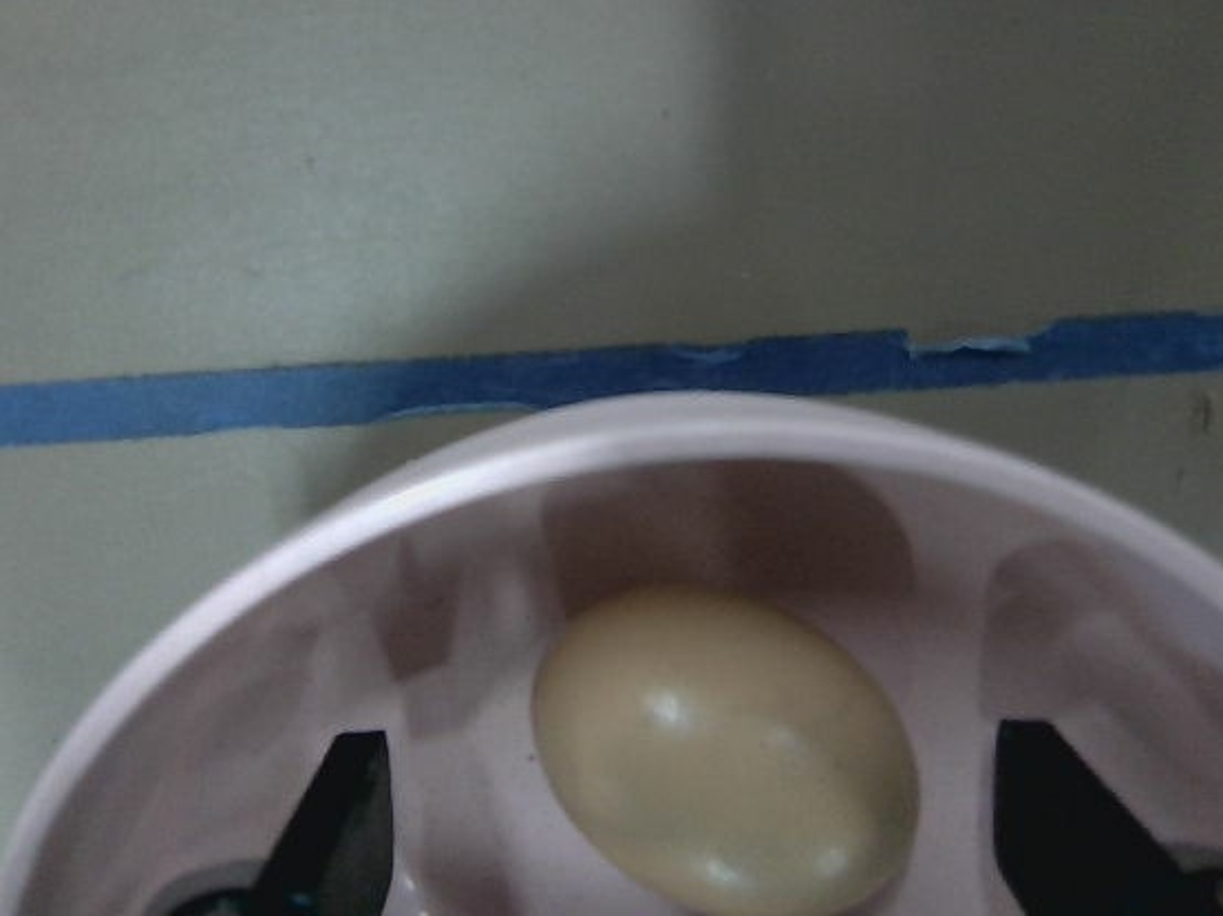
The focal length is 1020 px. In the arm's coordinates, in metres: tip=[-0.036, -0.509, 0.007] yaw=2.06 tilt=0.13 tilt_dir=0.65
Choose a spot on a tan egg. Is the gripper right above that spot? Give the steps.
Tan egg: pixel (731, 751)
Where the gripper would land: (685, 757)
Error right in the picture ≈ 0.005 m
Error up in the picture ≈ 0.016 m
Picture right, in the arm's axes = (cos(yaw), sin(yaw)) = (cos(2.06), sin(2.06)) = (-0.470, 0.883)
Picture up, in the arm's axes = (-sin(yaw), cos(yaw)) = (-0.883, -0.470)
Move = error right × picture right + error up × picture up = 0.005 × (-0.470, 0.883) + 0.016 × (-0.883, -0.470) = (-0.016, -0.003) m
New position = tip + move = (-0.036, -0.509) + (-0.016, -0.003) = (-0.052, -0.512) m
Length of the move = √((-0.016)² + (-0.003)²) = 0.016 m
Lined up (within 0.02 m)? 0.016 < 0.02, so yes
